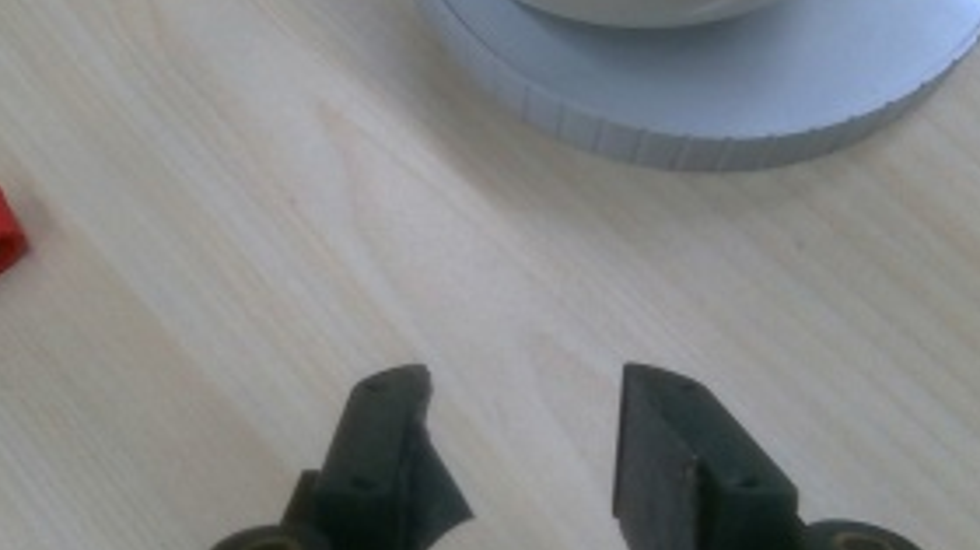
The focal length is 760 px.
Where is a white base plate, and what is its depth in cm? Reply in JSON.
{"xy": [747, 92], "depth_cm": 18.0}
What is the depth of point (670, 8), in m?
0.156
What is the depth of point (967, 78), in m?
0.193
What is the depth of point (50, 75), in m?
0.208
